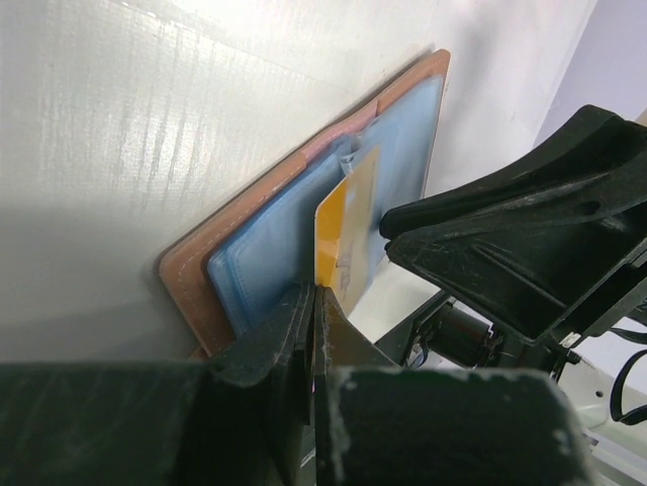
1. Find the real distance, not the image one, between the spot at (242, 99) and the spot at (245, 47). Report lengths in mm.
12mm
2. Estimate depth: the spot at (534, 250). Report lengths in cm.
17.1cm
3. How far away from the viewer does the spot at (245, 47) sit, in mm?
93mm
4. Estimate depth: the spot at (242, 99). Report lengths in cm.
10.0cm
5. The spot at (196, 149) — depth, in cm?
9.4cm
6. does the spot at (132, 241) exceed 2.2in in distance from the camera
yes
